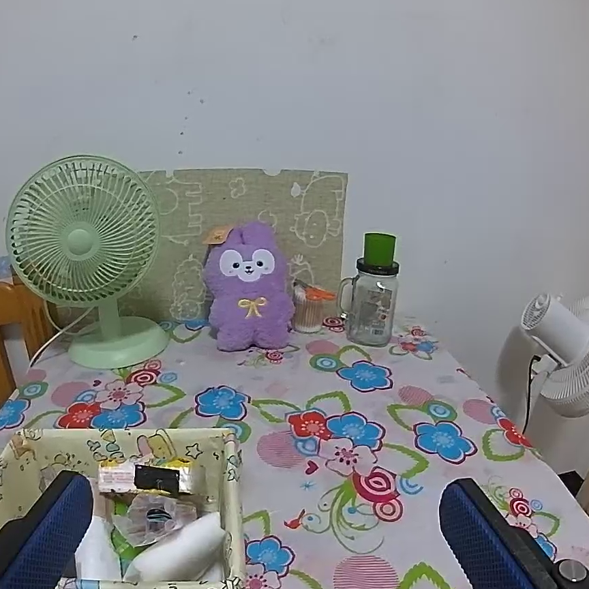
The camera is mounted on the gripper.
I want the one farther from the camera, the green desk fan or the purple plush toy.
The purple plush toy

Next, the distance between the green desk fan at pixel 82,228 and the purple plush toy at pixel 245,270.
10.9 inches

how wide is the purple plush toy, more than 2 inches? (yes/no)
Yes

